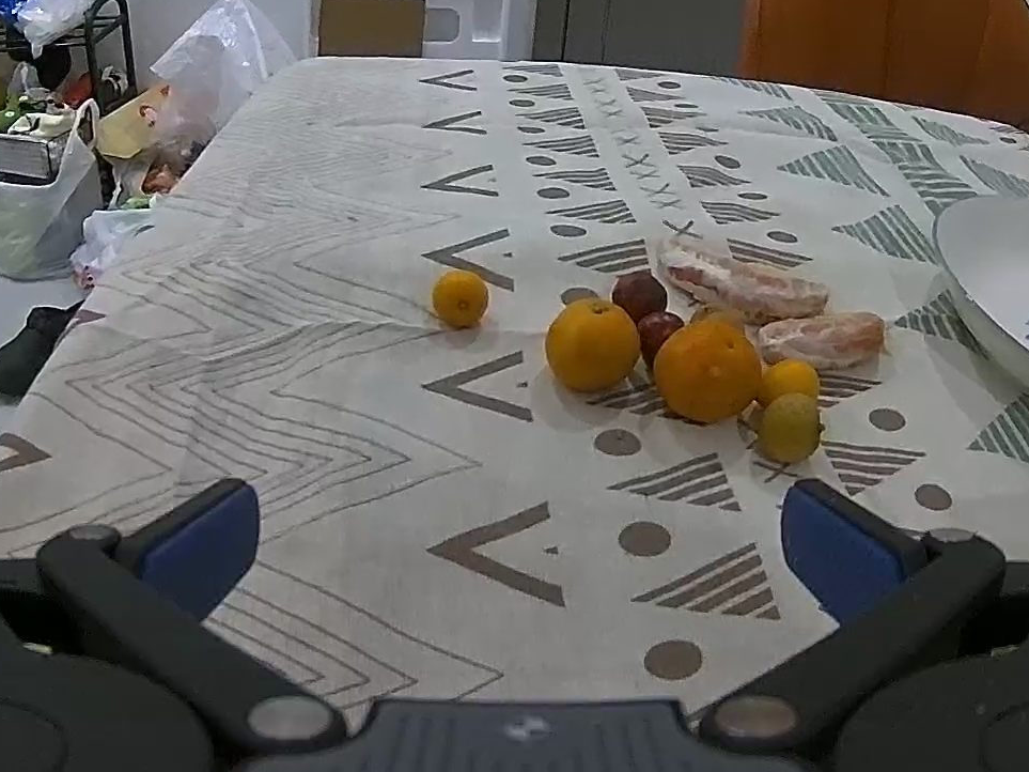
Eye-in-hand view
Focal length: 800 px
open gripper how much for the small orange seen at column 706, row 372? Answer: 0.04 meters
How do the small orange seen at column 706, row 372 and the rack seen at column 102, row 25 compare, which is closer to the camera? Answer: the small orange
